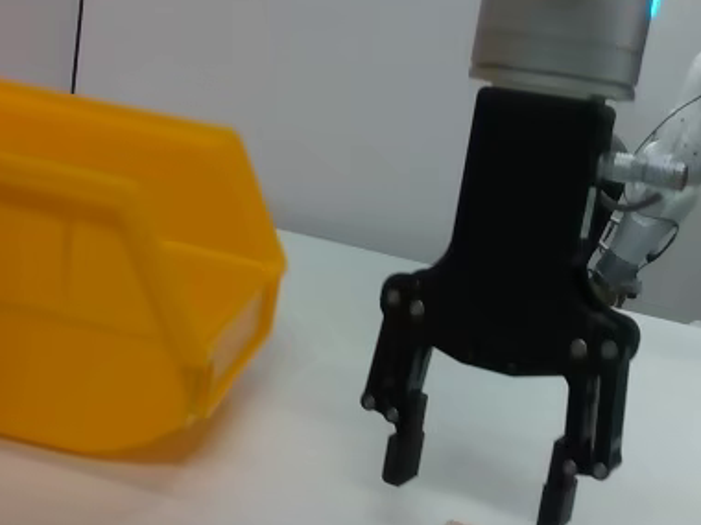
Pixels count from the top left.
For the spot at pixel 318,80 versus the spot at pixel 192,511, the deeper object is the spot at pixel 318,80.
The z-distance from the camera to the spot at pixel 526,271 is 0.35 metres.
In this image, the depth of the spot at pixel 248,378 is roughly 0.56 metres.
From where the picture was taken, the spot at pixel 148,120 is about 0.53 metres away.
